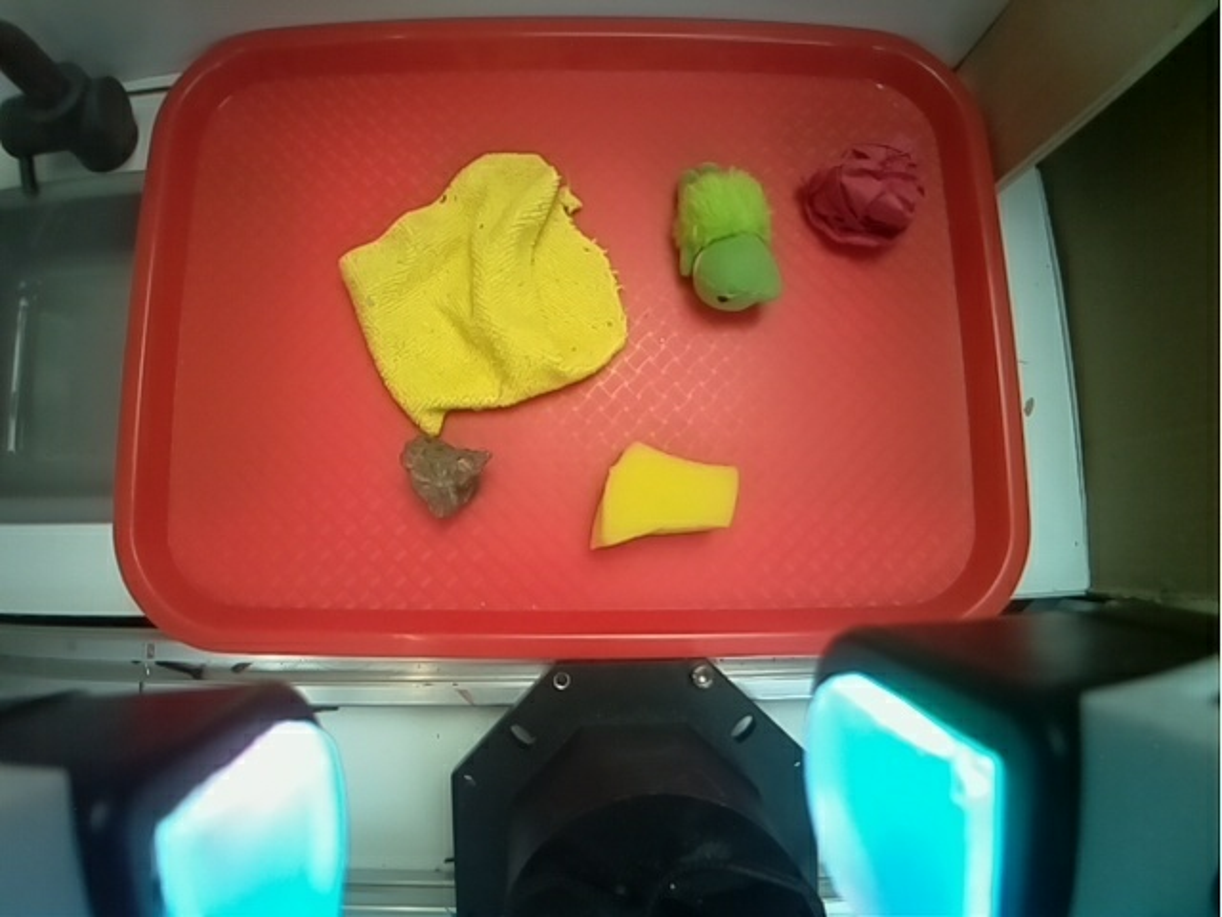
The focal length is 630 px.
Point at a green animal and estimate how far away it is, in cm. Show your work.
Pixel: (722, 220)
Endpoints: (713, 165), (735, 309)
Apparent span = sqrt((735 - 713)^2 + (309 - 165)^2) = 146 px
Actual span ≈ 6.7 cm
Distance from the camera = focal length * actual span / apparent span = 630 * 6.7 / 146 = 28.9 cm
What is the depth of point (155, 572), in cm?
27.4
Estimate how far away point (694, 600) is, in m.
0.29
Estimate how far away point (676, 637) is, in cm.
27.1
